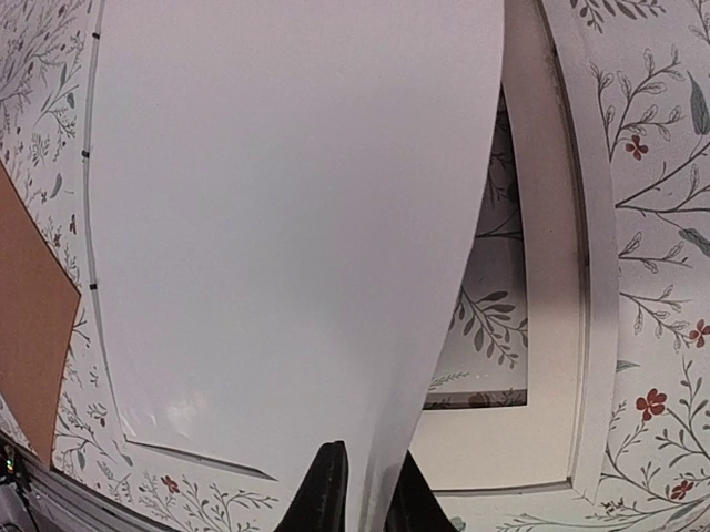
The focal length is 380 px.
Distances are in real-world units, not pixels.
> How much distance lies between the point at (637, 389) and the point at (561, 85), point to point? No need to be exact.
About 157 millimetres
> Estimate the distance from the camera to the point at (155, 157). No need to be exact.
About 215 millimetres
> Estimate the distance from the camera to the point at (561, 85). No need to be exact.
About 148 millimetres
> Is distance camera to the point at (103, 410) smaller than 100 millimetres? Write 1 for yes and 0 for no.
0
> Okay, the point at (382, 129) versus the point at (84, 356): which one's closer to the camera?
The point at (382, 129)
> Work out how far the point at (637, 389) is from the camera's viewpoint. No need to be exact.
About 151 millimetres
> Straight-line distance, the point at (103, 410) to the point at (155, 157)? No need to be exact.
About 221 millimetres
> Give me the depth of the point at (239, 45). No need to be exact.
About 193 millimetres
